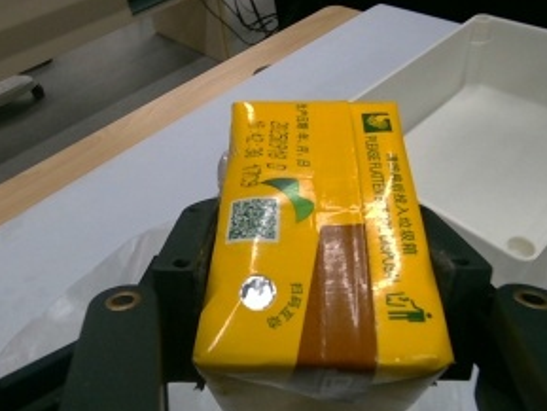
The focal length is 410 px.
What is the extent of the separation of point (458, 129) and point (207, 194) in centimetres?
28.3

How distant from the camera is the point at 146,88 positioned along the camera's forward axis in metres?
1.736

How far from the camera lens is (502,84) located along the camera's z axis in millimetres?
484

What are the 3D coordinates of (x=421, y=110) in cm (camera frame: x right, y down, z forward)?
(16.4, -10.5, 46.1)

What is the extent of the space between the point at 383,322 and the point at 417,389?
1.5 centimetres

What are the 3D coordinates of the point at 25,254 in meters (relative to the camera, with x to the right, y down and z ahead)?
(-0.238, 0.047, 0.385)

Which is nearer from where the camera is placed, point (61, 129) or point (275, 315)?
point (275, 315)

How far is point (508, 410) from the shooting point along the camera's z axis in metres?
0.065

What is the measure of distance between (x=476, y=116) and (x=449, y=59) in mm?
70

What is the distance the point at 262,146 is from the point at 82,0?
1.510m

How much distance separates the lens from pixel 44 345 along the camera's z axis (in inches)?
11.54

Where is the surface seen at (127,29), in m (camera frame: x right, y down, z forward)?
(-0.772, -0.932, 2.144)

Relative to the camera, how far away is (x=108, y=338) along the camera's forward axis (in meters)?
0.060

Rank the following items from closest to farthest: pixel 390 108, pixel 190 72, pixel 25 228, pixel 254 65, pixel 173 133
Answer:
pixel 390 108, pixel 25 228, pixel 173 133, pixel 254 65, pixel 190 72

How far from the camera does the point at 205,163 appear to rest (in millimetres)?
453

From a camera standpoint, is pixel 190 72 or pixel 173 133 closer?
pixel 173 133

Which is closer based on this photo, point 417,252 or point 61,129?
point 417,252

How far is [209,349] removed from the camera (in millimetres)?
69

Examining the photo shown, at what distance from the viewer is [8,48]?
48.27 inches

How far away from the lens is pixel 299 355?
0.068 metres

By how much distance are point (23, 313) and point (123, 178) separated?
0.552 ft

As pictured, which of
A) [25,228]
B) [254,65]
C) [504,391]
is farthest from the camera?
[254,65]

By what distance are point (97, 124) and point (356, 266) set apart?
1.696 m
